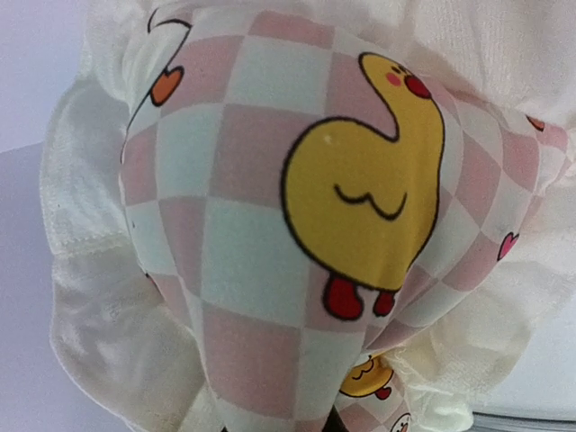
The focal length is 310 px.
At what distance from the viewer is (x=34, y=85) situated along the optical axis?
468 mm

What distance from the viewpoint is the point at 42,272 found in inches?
21.74

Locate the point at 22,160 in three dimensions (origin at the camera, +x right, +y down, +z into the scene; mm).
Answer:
(-700, -152, 622)

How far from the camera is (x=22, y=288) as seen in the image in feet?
1.692

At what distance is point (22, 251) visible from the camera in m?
0.549

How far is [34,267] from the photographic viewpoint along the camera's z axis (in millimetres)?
548

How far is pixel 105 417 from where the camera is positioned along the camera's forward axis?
1.400 ft

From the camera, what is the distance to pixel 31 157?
635mm

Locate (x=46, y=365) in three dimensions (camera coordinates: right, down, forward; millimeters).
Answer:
(-458, 289, 433)

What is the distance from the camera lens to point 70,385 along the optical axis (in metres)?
0.432

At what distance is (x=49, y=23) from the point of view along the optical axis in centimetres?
36.7

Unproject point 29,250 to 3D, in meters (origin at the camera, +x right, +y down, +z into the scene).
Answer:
(-0.592, 0.079, 0.557)
